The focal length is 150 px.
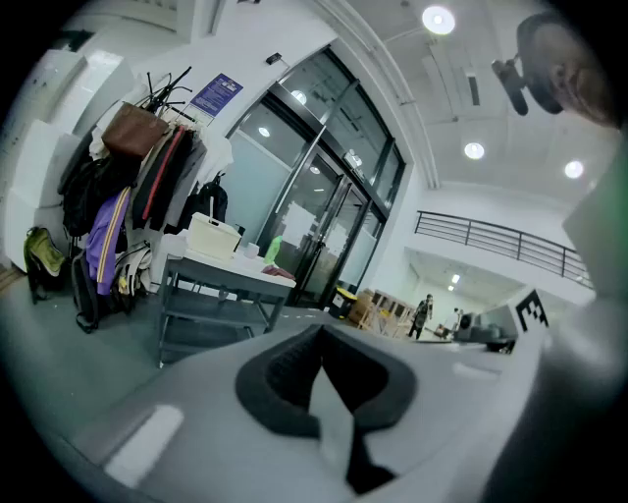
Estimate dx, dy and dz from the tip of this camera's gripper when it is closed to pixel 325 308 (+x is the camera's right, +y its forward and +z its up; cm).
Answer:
(14.2, 283.9, -115.2)

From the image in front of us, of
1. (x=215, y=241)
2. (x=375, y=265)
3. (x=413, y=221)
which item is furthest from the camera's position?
(x=413, y=221)

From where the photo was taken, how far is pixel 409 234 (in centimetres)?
419.4

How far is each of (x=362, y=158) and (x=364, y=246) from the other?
1.931m

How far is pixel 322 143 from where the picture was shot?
6.409 feet

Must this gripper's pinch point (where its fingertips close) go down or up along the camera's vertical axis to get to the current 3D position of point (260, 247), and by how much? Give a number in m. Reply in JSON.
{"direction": "up", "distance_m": 0.102}

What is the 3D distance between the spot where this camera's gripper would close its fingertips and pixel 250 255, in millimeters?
988

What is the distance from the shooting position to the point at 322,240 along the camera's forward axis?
8.014 ft

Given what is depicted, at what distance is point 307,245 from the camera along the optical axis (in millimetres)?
2347

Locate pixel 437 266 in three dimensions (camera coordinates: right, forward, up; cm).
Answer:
(400.6, 419.0, -53.3)

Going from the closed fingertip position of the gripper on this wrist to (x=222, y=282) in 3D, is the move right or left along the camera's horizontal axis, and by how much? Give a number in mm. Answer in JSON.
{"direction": "left", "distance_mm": 472}

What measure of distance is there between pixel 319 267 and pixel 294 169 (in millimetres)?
1642

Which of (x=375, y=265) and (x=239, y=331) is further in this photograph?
(x=375, y=265)

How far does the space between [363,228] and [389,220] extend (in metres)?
0.933

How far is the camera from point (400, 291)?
5.064 meters

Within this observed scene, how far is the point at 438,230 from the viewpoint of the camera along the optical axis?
3.724 m

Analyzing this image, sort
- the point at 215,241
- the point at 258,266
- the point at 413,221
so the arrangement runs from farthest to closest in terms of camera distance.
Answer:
the point at 413,221 → the point at 258,266 → the point at 215,241

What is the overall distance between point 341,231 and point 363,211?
70.2 centimetres

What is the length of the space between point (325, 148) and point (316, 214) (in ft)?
3.453

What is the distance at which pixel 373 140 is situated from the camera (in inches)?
111.42

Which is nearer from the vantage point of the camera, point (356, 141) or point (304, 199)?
point (304, 199)

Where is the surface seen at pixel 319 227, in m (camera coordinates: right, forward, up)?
(0.022, 2.348, 0.377)

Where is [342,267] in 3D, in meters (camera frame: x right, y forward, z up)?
(0.501, 2.936, -0.338)

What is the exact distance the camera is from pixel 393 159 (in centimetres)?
351.7

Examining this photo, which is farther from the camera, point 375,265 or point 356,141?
point 375,265

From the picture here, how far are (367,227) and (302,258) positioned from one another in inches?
72.67

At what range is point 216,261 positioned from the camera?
1.951ft
